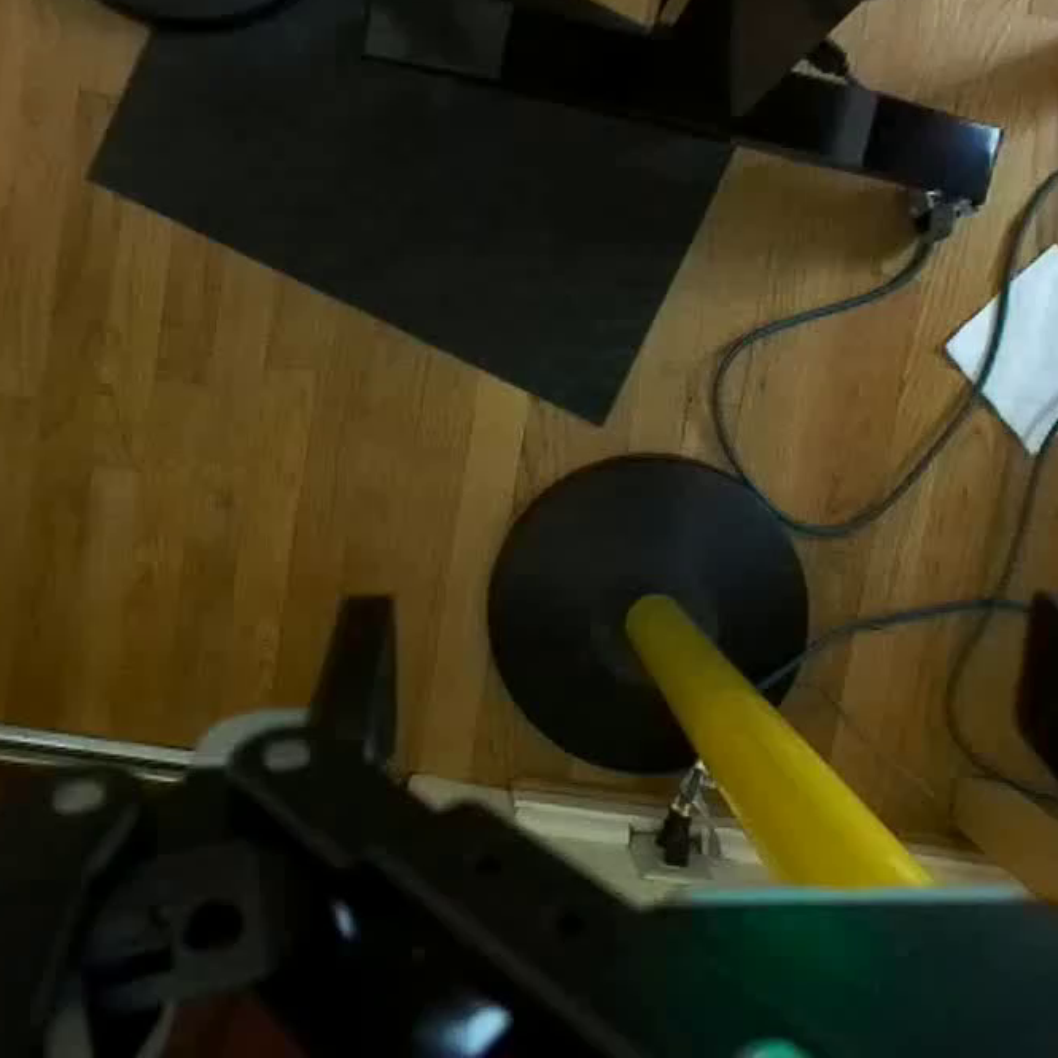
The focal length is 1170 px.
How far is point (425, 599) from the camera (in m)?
1.20
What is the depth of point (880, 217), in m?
1.17
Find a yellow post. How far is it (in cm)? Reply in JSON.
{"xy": [859, 845], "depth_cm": 64.0}
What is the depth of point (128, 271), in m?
1.15
